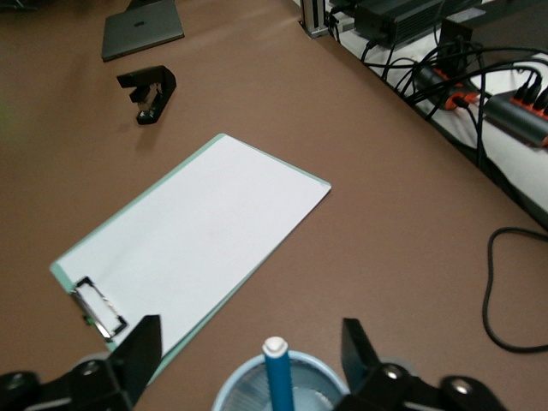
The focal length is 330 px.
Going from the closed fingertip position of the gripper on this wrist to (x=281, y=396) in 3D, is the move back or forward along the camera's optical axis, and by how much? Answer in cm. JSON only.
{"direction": "forward", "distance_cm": 4.1}

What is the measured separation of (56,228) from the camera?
46.5 centimetres

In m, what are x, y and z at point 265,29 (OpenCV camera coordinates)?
(-0.024, -0.422, 0.782)

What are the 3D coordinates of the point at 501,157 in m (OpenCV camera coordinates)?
(0.293, -0.065, 0.428)

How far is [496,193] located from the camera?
0.383m

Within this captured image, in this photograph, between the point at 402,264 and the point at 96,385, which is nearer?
the point at 96,385

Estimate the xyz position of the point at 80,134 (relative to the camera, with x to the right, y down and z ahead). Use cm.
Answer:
(-36.6, -13.5, 61.5)

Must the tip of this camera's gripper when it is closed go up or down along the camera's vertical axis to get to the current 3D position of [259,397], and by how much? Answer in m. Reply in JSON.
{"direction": "down", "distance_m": 0.080}

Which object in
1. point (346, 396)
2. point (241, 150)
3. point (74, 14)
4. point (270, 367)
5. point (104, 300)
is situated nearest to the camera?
point (346, 396)

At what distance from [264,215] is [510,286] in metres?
0.268

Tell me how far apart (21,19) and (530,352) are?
1642mm

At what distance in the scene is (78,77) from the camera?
2.567 feet

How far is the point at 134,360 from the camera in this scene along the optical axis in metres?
0.121

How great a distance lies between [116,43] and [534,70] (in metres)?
0.906

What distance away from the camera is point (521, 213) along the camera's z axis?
1.186ft

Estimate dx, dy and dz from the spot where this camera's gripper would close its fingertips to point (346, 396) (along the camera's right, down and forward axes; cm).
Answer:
(3.0, -0.9, -7.5)

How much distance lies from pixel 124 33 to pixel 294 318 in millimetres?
916

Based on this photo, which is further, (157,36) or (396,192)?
(157,36)

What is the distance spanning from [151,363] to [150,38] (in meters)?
0.900

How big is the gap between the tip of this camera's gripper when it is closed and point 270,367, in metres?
0.049

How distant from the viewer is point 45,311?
0.380 meters

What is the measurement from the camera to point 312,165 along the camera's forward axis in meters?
0.462

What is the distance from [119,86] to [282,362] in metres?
0.717

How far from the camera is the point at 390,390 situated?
96 millimetres

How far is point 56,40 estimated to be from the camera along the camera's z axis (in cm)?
98.1

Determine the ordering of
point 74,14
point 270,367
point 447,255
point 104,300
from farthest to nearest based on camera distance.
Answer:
1. point 74,14
2. point 104,300
3. point 447,255
4. point 270,367

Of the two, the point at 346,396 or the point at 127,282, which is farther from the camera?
the point at 127,282
